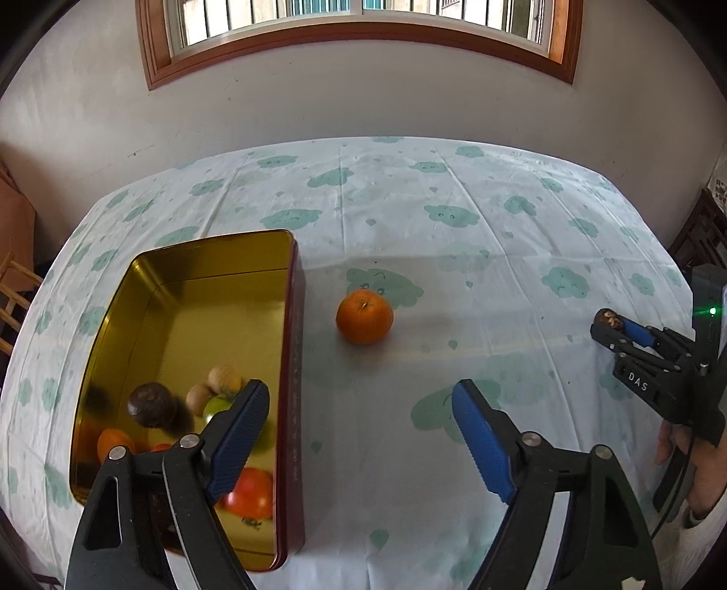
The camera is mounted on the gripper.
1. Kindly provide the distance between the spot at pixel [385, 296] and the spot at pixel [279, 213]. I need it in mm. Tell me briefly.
Approximately 174 mm.
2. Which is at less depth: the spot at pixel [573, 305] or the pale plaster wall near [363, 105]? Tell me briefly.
Going with the spot at pixel [573, 305].
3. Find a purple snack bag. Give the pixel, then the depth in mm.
There isn't a purple snack bag in this view.
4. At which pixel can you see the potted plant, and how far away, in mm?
I can't find the potted plant in this picture.
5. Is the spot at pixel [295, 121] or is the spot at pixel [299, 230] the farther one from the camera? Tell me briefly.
I'd go with the spot at pixel [295, 121].
